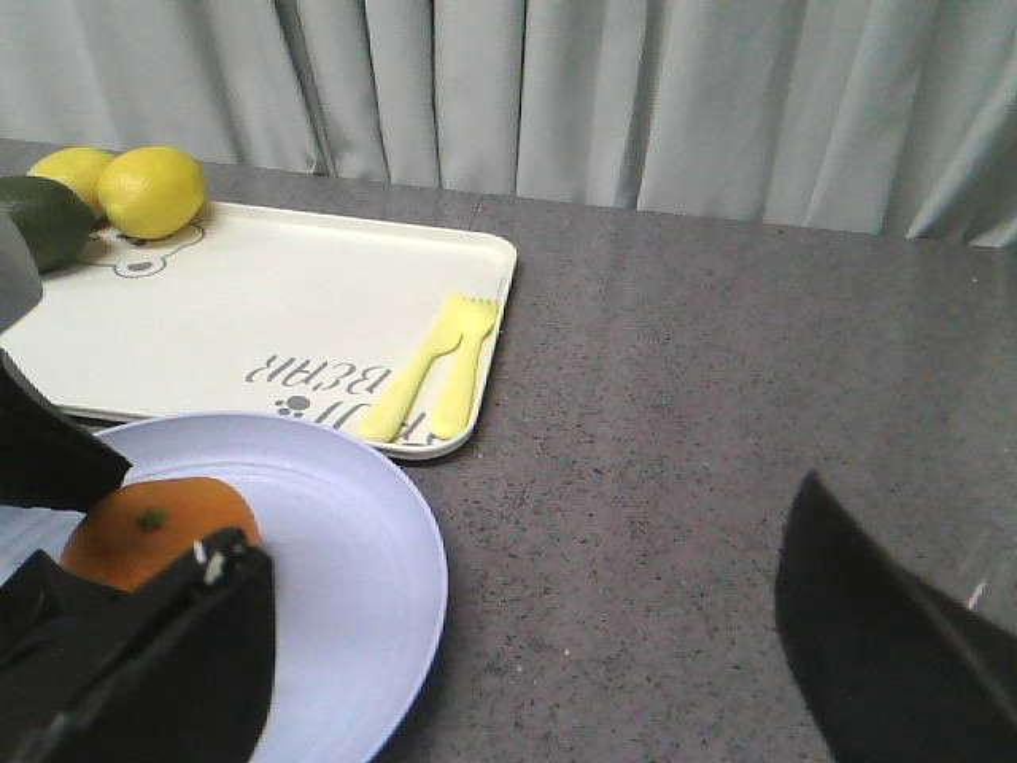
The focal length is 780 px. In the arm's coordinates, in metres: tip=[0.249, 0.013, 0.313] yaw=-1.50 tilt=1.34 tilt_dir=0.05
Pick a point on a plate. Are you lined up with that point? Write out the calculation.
Plate: at (350, 555)
Spot straight below the gripper: below the image
Gap right in the image ~ -0.071 m
Gap up in the image ~ 0.175 m
Image right, in the arm's axes = (cos(yaw), sin(yaw)) = (cos(-1.50), sin(-1.50)) = (0.071, -0.997)
Image up, in the arm's axes = (-sin(yaw), cos(yaw)) = (0.997, 0.071)
Move = gap right * image right + gap up * image up = -0.071 * (0.071, -0.997) + 0.175 * (0.997, 0.071) = (0.169, 0.083) m
New position = tip + move = (0.249, 0.013) + (0.169, 0.083) = (0.418, 0.096) m
Distance to move = sqrt(0.169**2 + 0.083**2) = 0.188 m
Lined up (within 0.02 m)? 0.188 >= 0.02, so no
